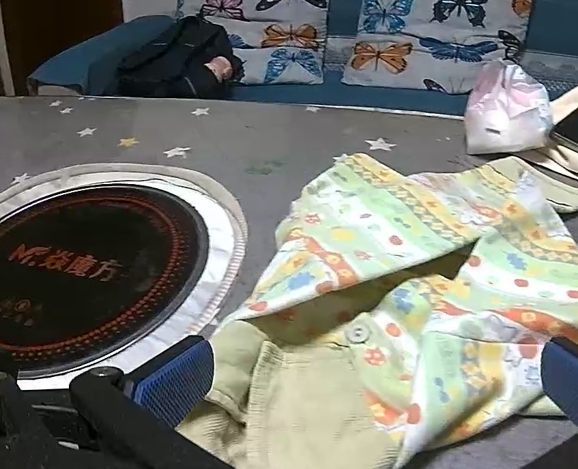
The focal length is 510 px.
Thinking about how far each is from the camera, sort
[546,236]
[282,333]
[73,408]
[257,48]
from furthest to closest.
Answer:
[257,48] > [546,236] > [282,333] > [73,408]

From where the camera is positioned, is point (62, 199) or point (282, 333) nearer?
point (282, 333)

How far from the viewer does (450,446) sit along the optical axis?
0.220 metres

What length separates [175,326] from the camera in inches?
12.04

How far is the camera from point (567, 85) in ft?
5.291

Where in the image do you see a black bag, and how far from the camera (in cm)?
(179, 57), 147.9 cm

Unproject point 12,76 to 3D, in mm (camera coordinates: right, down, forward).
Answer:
(-1612, -860, 2492)

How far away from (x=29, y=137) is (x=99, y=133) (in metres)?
0.110

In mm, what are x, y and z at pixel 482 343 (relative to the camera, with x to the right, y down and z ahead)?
(96, 56, 238)

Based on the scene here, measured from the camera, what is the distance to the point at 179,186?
45.3 cm

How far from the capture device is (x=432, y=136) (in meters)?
0.520

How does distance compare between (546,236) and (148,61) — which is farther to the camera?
(148,61)

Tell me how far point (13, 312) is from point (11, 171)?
253mm

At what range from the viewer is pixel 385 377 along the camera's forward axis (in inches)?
9.44

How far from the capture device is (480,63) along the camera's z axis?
62.92 inches

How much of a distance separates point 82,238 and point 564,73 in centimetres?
180.3

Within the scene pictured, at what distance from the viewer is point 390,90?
1.629 meters

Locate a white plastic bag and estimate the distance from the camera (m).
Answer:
(503, 108), 0.453 m

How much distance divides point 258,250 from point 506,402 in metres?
0.205
